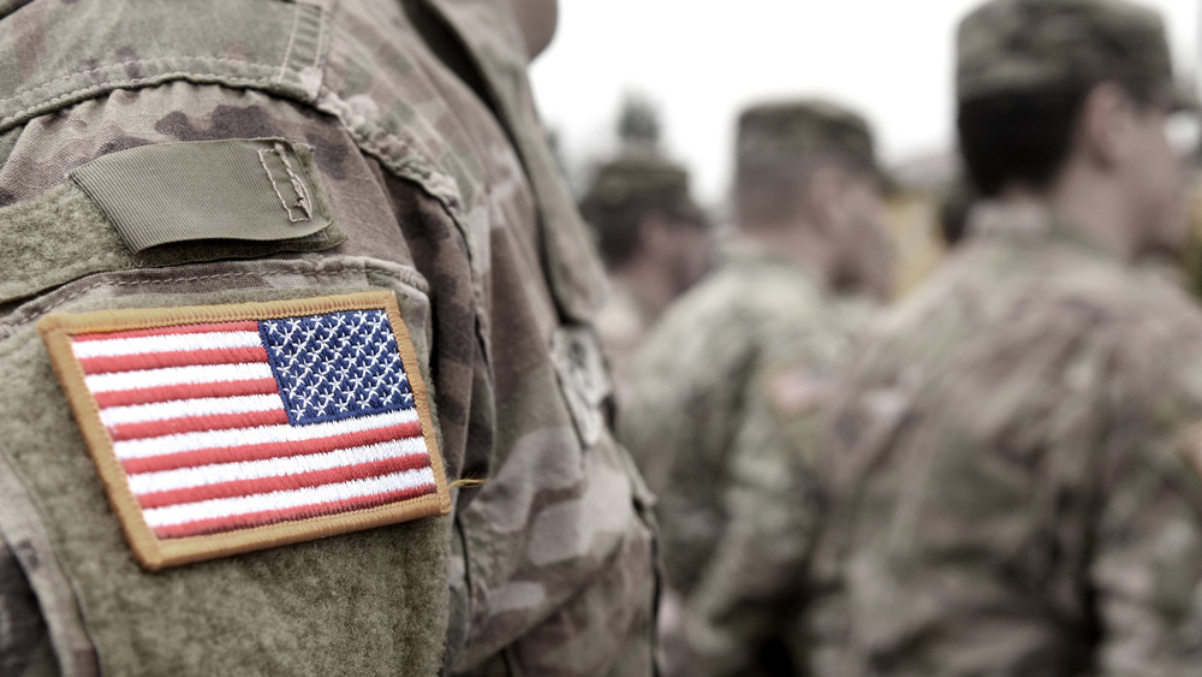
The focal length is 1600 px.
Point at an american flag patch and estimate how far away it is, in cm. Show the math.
Location: (251, 422)
Endpoints: (71, 404), (432, 437)
Apparent size = √((432 - 71)² + (437 - 404)²) = 363 px
Real size ≈ 8.3 cm
Depth = focal length · real size / apparent size = 1600 · 8.3 / 363 = 36.6 cm
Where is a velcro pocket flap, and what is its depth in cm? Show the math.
Location: (208, 191)
Endpoints: (71, 179), (319, 191)
Apparent size = √((319 - 71)² + (191 - 179)²) = 248 px
Real size ≈ 5.8 cm
Depth = focal length · real size / apparent size = 1600 · 5.8 / 248 = 37.4 cm
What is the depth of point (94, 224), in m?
0.368
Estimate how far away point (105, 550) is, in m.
0.353
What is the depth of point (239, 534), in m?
0.361
